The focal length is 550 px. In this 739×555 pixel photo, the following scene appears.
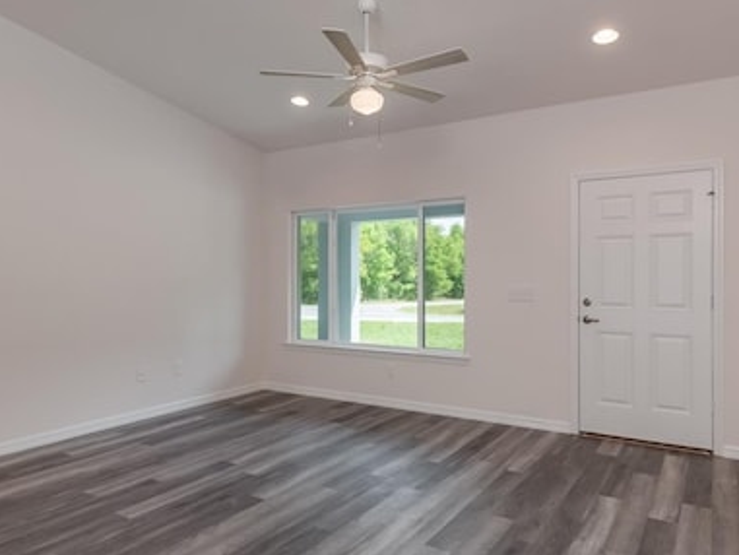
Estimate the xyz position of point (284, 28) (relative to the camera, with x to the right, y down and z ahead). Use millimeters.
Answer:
(-596, -1752, 3801)

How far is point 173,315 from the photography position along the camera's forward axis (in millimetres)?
5450

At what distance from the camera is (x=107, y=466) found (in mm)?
3927

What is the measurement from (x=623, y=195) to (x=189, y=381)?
14.4 feet

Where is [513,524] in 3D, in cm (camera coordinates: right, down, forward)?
(77, 132, 302)

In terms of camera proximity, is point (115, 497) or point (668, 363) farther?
point (668, 363)

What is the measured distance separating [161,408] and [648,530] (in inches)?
165

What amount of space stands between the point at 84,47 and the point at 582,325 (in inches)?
185

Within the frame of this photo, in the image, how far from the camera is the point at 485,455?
415cm

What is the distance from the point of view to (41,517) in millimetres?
3128

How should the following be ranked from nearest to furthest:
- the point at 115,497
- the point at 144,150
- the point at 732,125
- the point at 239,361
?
the point at 115,497, the point at 732,125, the point at 144,150, the point at 239,361

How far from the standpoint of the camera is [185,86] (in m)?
4.94

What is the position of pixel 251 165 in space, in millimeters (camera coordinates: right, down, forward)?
(-1361, -1295, 6319)

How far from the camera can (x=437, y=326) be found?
5.53 metres

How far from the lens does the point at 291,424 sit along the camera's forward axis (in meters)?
5.01

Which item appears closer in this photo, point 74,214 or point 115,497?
point 115,497

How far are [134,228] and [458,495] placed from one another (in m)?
3.64

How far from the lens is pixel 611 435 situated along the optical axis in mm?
4530

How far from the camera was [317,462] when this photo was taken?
401cm

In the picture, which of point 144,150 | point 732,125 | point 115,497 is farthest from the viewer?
point 144,150

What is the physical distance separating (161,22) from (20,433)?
3.29 metres

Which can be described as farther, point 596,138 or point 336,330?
point 336,330

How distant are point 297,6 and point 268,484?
3.11 metres
